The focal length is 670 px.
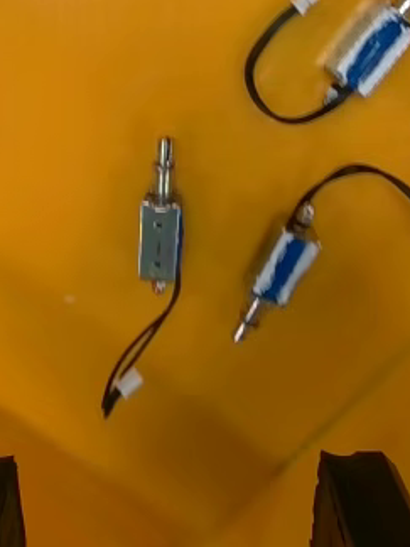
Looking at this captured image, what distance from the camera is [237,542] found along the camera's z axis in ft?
0.980

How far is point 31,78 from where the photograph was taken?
0.725 ft

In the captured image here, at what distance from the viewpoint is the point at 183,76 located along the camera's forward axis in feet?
0.735

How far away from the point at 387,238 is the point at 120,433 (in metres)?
0.134

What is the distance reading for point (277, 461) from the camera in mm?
297

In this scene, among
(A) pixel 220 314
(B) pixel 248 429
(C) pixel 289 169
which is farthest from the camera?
(B) pixel 248 429

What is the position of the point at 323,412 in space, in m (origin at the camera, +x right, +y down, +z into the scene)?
(0.048, 0.056, 0.288)

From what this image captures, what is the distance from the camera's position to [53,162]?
0.235m

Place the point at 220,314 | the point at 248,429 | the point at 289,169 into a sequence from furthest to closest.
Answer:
the point at 248,429 > the point at 220,314 > the point at 289,169

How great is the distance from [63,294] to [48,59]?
0.090 metres

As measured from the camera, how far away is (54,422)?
283mm

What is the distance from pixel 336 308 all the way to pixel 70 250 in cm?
10.6

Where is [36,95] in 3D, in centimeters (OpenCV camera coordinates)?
(-5.9, -6.2, 22.4)

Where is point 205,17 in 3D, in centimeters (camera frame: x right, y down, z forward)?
(0.0, -8.7, 21.6)

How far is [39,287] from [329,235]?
112mm

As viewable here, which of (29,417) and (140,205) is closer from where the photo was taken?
(140,205)

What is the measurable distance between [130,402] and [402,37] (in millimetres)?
175

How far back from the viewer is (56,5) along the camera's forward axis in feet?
0.692

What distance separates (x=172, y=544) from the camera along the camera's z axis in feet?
0.989

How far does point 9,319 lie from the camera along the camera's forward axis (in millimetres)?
262

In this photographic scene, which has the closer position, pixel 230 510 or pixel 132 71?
pixel 132 71

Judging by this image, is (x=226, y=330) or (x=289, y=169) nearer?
(x=289, y=169)

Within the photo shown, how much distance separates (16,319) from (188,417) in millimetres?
81
